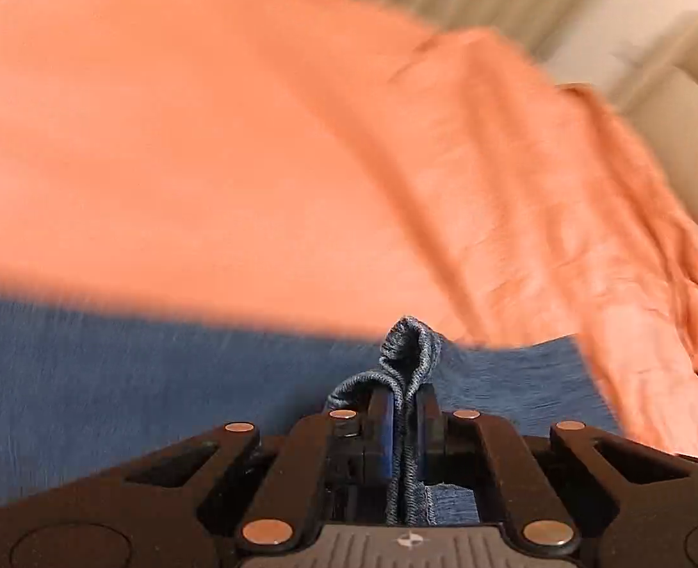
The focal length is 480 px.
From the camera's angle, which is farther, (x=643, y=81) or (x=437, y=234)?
(x=643, y=81)

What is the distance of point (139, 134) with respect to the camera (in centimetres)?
30.8

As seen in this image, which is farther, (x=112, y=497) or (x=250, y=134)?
(x=250, y=134)

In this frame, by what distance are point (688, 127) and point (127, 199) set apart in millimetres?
1595

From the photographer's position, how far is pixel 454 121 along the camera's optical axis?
24.38 inches

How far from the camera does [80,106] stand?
29.5 cm

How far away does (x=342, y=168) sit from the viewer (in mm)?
404

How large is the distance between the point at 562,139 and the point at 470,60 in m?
0.221

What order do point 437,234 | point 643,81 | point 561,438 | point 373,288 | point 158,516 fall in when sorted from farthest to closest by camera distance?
1. point 643,81
2. point 437,234
3. point 373,288
4. point 561,438
5. point 158,516

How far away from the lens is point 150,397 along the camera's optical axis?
0.603 ft

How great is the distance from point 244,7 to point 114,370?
54.6 cm

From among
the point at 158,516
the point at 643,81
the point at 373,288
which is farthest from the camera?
the point at 643,81

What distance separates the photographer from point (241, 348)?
0.710ft

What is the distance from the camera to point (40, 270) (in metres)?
0.208

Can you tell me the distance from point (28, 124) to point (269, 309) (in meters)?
0.211

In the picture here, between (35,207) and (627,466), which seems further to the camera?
(35,207)

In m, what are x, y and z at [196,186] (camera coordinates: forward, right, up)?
(0.302, -0.101, 0.063)

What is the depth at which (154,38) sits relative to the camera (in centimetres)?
40.5

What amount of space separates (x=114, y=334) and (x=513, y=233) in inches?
16.08

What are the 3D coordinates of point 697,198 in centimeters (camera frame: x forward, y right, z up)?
(116.5, 104.8, 26.6)

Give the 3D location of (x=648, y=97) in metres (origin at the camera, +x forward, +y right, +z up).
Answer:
(1.326, 1.006, 0.647)

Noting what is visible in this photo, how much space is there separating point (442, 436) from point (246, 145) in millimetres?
309

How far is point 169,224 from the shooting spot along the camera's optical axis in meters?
0.271
